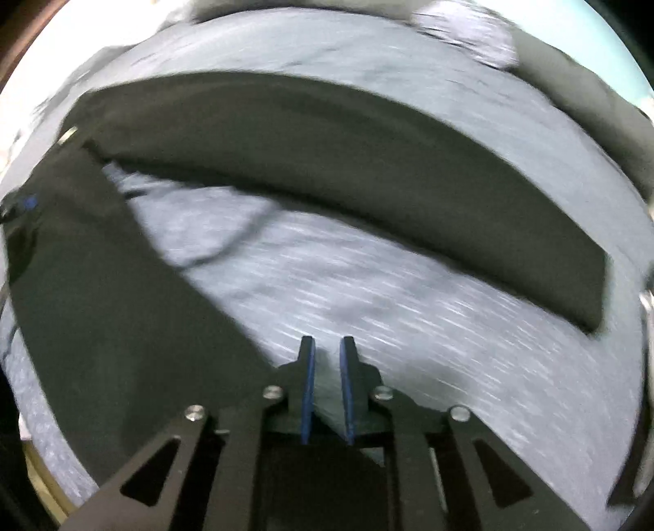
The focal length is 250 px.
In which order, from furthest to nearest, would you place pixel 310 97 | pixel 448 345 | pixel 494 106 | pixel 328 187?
pixel 494 106 > pixel 310 97 > pixel 328 187 > pixel 448 345

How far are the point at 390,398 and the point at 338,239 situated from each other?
4.40 inches

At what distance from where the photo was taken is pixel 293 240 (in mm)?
166

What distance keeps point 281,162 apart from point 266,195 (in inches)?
1.08

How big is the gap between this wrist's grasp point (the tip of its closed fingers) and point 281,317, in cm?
3.6

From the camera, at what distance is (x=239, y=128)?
0.176 m

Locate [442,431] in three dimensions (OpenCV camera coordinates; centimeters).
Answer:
(3.8, 4.9, 6.4)

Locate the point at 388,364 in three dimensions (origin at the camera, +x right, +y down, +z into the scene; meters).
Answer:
(0.036, 0.049, 0.135)

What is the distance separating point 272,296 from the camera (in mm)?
152

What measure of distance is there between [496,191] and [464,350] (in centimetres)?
12.9

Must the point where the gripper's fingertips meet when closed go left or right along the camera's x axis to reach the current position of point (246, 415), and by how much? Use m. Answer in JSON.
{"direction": "left", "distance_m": 0.026}

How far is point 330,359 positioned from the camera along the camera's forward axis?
0.131 m

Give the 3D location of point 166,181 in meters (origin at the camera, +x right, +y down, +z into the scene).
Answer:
(-0.149, -0.091, 0.186)

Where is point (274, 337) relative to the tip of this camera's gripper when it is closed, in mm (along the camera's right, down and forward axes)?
(-31, -3, 11)

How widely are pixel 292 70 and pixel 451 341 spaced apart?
0.357 meters

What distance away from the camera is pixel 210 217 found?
0.172 m

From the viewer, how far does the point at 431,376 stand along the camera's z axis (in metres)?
0.131

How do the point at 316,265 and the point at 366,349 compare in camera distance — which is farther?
the point at 316,265

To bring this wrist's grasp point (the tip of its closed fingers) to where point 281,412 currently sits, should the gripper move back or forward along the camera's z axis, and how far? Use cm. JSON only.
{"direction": "back", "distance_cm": 5.5}

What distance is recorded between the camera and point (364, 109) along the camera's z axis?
0.187 metres

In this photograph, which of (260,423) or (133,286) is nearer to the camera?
(260,423)

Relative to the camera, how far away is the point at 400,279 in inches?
6.09

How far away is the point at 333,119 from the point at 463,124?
15.8 centimetres

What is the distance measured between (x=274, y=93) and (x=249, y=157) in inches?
3.71

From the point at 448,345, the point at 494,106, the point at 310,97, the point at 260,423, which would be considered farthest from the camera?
the point at 494,106

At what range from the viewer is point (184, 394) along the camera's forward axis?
0.375 feet

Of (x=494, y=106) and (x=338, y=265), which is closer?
(x=338, y=265)
